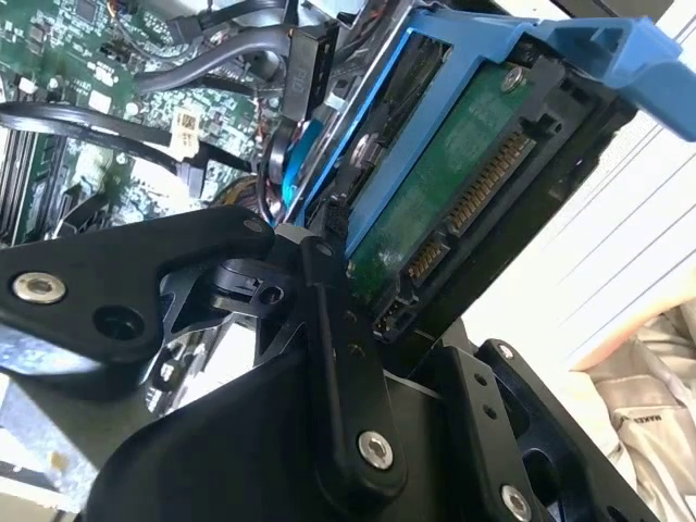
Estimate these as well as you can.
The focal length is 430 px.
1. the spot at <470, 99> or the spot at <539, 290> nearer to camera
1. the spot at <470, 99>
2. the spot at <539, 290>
1
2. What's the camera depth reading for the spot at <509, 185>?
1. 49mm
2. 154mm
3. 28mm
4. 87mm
4
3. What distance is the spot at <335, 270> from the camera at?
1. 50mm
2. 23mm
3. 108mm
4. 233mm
3
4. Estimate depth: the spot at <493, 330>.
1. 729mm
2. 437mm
2
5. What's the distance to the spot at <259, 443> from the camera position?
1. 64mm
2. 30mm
1
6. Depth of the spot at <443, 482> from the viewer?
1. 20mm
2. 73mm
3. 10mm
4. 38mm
2
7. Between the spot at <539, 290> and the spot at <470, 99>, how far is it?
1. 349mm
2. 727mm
1
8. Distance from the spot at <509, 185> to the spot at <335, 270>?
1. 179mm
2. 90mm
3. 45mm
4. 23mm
3
